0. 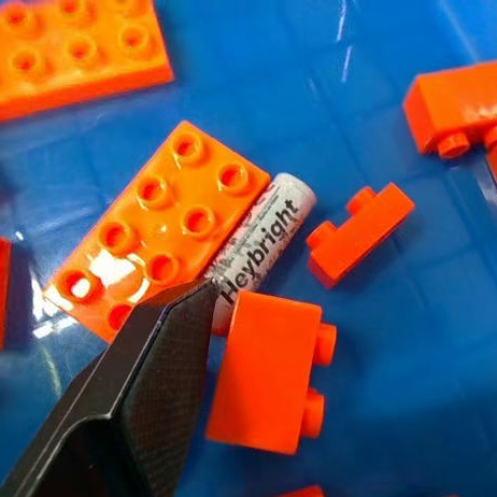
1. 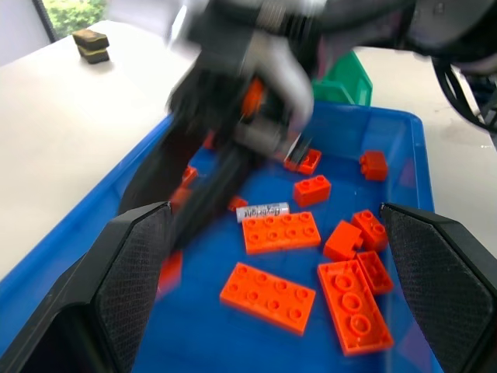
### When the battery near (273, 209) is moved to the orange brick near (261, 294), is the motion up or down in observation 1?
down

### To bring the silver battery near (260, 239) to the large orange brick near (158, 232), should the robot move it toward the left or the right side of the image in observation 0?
left

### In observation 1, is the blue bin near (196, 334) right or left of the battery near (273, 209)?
left

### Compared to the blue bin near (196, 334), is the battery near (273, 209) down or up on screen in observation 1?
up

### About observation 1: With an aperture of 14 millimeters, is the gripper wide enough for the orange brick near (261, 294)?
no

